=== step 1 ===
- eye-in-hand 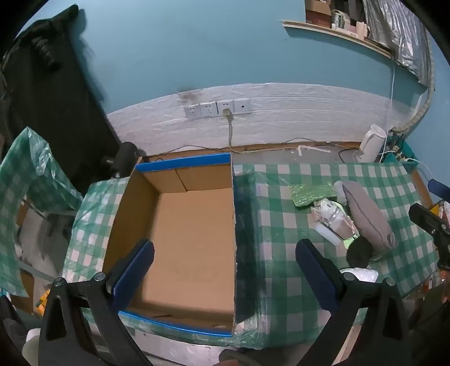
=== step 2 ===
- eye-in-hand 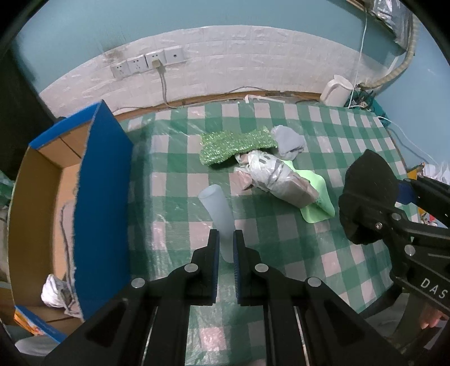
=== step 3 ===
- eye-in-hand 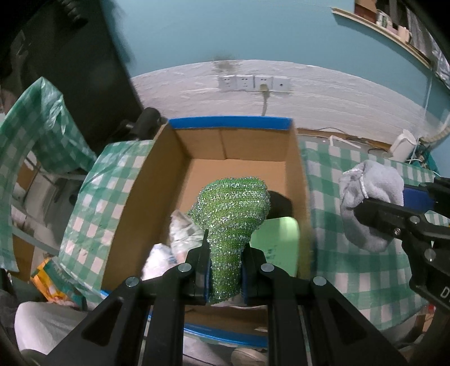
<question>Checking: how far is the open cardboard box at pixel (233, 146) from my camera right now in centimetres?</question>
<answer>32.0 centimetres</answer>
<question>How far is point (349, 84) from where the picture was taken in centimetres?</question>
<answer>53.6 centimetres</answer>
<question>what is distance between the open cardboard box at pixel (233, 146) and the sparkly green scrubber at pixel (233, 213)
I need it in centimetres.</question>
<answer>23.1 centimetres</answer>
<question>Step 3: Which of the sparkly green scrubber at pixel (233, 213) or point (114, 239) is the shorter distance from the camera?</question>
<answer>The sparkly green scrubber at pixel (233, 213)</answer>
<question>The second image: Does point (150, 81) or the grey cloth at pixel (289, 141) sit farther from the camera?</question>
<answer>Point (150, 81)</answer>
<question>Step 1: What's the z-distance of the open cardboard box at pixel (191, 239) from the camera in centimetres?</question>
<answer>34.7 centimetres</answer>
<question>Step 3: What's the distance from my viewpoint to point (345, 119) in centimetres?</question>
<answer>70.2 centimetres</answer>
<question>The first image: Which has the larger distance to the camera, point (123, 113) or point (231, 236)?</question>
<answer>Point (123, 113)</answer>
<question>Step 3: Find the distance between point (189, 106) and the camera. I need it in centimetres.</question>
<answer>84.5 centimetres</answer>
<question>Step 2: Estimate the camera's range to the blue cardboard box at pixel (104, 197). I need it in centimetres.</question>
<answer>16.3 centimetres</answer>
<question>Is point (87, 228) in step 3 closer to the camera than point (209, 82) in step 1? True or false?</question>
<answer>True</answer>
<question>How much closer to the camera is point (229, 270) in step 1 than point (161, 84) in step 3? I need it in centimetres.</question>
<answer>43.4 centimetres</answer>
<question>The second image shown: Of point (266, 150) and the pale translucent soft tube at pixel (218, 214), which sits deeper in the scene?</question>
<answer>Point (266, 150)</answer>
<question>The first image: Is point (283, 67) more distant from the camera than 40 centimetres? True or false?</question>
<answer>True</answer>
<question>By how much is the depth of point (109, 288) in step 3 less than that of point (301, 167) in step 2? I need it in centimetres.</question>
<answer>9.9 centimetres</answer>
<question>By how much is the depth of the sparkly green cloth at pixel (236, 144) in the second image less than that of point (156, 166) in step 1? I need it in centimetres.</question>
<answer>12.1 centimetres</answer>
